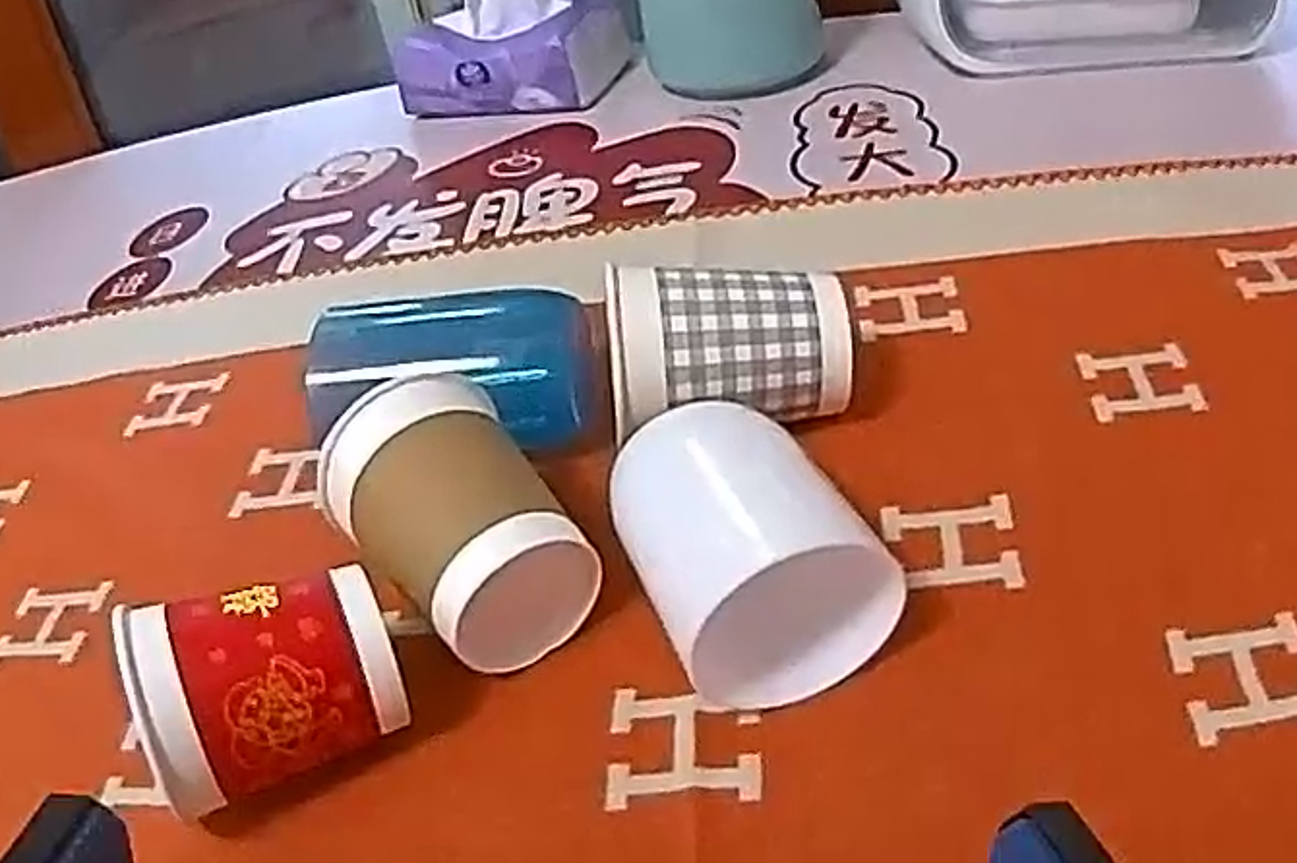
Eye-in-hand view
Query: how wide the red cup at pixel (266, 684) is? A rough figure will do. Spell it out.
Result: Eight centimetres
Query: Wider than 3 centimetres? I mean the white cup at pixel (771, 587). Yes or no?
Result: Yes
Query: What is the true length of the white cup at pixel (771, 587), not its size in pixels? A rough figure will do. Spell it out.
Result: Eleven centimetres
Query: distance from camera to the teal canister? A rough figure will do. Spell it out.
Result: Seventy-two centimetres
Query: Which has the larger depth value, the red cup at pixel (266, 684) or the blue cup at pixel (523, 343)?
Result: The blue cup
